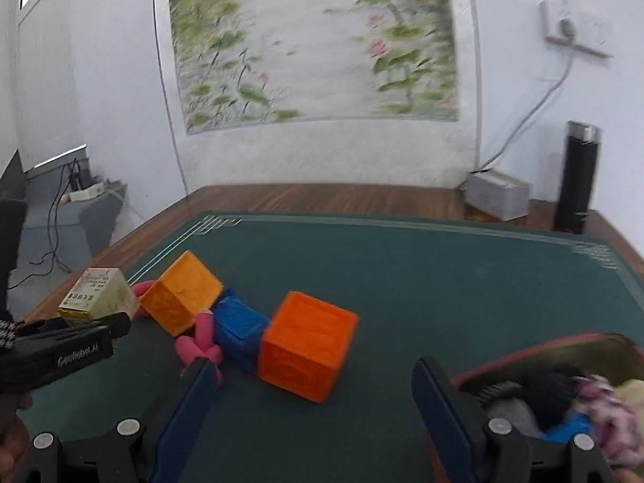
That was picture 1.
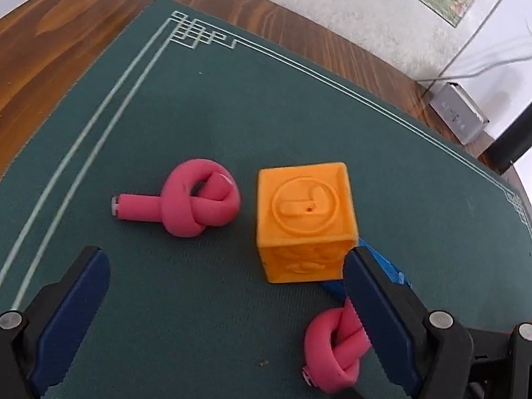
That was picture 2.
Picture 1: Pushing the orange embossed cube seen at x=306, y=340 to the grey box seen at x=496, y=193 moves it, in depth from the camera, farther
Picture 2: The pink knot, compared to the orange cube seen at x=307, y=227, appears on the left side in the image.
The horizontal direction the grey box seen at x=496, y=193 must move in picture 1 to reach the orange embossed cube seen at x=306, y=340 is left.
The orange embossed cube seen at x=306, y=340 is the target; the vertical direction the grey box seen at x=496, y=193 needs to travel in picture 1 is down.
